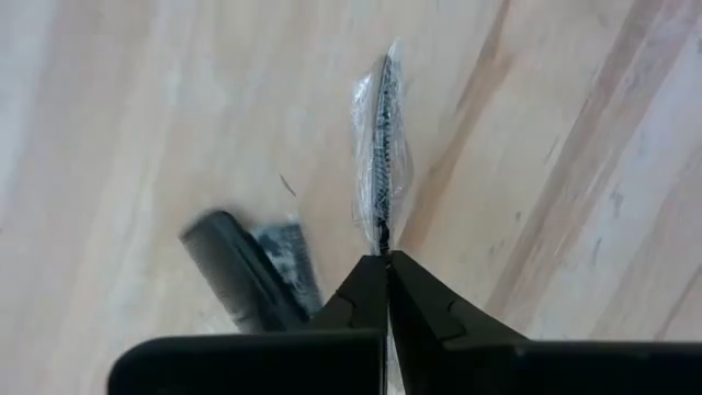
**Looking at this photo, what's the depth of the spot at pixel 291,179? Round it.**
approximately 0.16 m

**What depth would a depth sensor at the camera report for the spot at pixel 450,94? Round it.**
approximately 0.15 m

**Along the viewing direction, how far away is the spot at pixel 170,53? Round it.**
approximately 0.16 m

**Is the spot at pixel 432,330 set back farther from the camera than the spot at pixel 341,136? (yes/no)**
no

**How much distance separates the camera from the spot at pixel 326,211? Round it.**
approximately 0.16 m

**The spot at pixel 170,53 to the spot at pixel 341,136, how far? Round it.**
approximately 0.09 m

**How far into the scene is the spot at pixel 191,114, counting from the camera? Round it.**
approximately 0.17 m

